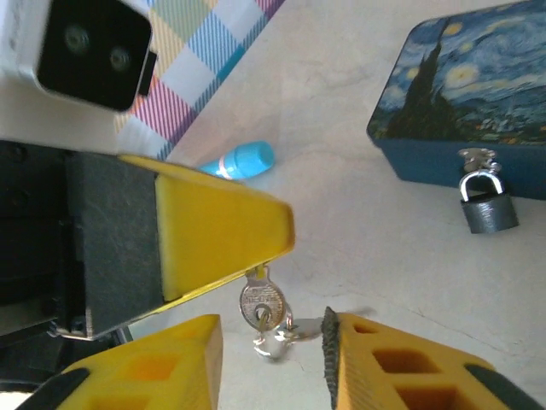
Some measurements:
Question: How long is the padlock physically? Round it.
Answer: 5 cm

Question: Guess how far the key at (262, 296) is from the lens. Round it.
Answer: 11 cm

Question: What is the depth value of the padlock? Round it.
Answer: 25 cm

